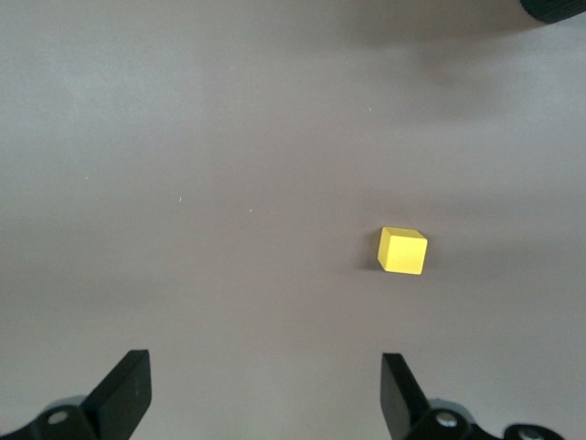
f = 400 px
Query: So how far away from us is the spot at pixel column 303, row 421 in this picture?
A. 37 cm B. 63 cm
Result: B
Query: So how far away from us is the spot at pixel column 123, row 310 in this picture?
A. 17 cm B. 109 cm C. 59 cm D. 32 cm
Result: C
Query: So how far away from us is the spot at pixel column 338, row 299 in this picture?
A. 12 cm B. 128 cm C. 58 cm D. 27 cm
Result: C
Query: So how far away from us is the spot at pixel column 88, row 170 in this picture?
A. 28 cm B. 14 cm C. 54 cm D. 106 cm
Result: C
